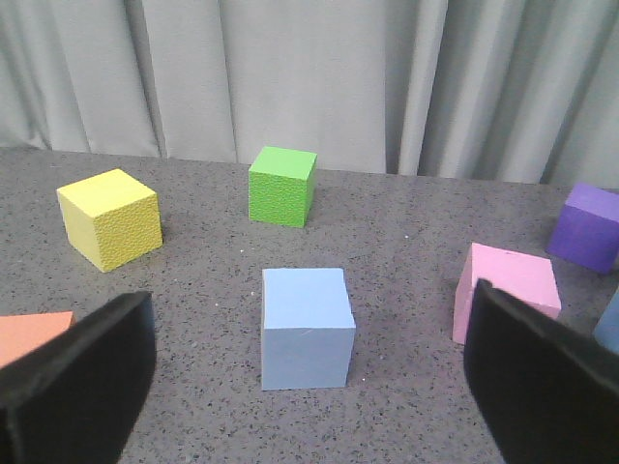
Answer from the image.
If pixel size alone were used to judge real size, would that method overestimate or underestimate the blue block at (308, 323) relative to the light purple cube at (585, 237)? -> overestimate
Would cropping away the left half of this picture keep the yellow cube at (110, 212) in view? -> no
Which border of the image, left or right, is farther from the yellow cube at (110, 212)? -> right
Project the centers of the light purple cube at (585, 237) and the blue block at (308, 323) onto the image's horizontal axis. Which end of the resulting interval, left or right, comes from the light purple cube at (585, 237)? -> right
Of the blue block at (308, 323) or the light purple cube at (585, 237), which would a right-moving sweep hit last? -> the light purple cube
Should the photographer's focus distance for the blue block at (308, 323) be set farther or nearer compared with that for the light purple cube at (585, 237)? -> nearer
